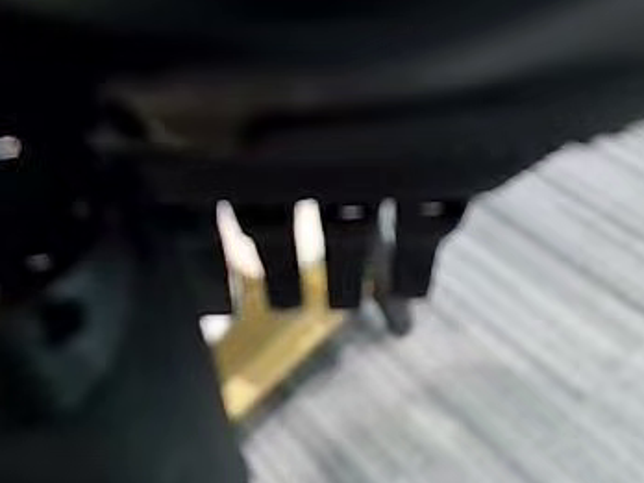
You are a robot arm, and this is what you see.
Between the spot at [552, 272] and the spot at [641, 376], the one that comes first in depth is the spot at [641, 376].
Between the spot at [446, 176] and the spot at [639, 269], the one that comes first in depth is the spot at [446, 176].
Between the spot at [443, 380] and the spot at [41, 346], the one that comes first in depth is the spot at [41, 346].
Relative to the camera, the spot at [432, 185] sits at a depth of 67 mm.
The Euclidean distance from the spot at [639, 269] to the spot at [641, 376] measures 121 mm.
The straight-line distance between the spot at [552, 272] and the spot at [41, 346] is 628 mm.
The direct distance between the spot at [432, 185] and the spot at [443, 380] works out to 562 mm.
